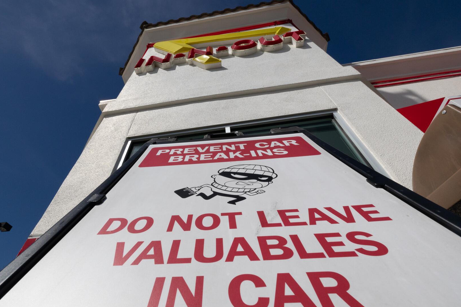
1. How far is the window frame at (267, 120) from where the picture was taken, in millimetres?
About 3950 millimetres.
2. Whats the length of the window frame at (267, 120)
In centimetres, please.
It's 286.4 centimetres long.
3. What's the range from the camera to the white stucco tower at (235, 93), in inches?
173.0 inches or so.
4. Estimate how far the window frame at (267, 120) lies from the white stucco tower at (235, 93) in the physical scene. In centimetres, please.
The distance is about 73.8 centimetres.
